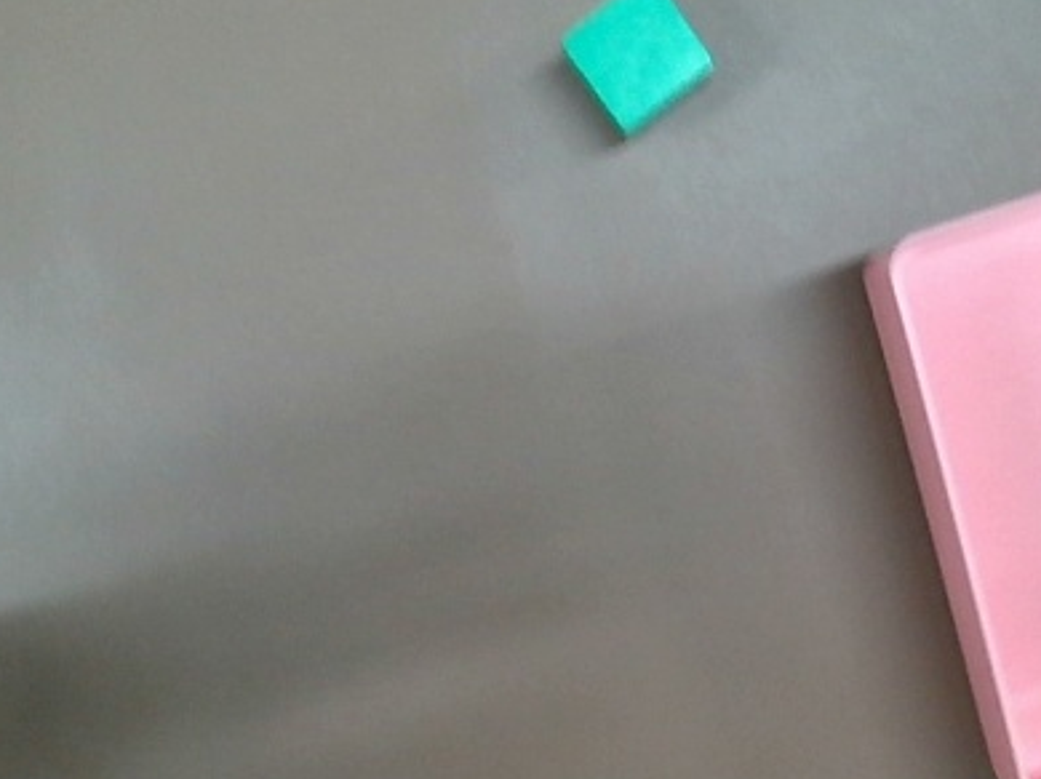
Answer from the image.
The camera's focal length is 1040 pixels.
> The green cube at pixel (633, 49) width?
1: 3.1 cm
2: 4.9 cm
2
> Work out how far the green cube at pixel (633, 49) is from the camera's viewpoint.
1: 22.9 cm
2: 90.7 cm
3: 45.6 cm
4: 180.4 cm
3
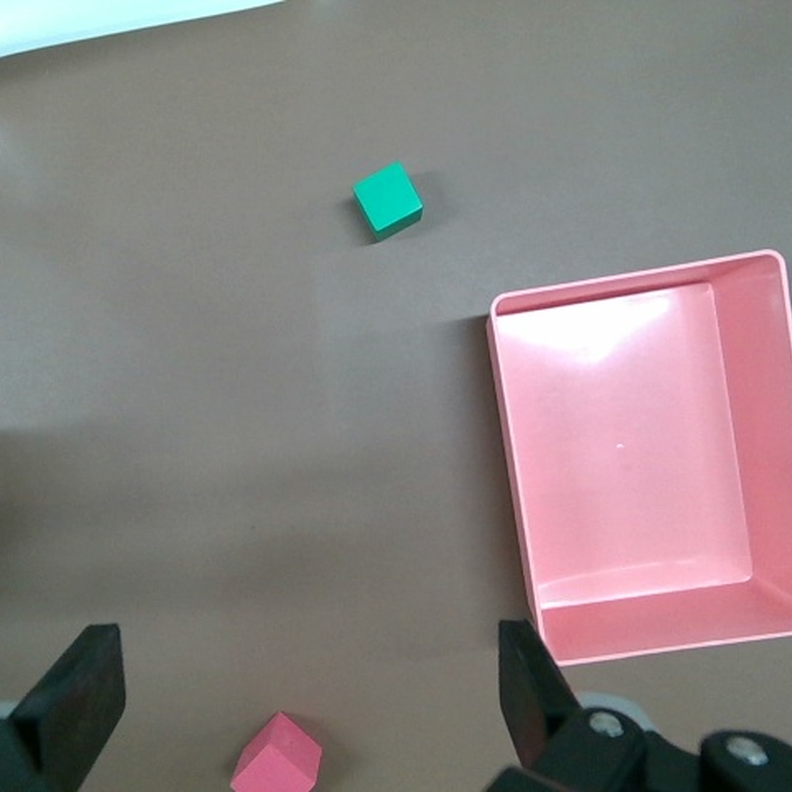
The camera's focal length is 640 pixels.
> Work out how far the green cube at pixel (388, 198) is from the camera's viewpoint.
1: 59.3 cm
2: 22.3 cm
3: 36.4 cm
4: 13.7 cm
1
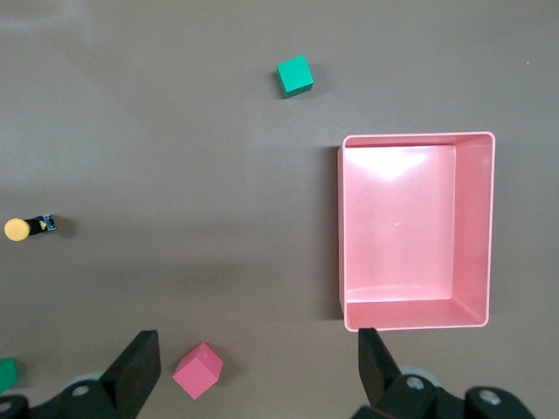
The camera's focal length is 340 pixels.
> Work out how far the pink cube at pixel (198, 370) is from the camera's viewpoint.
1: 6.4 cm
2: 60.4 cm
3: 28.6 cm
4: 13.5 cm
2
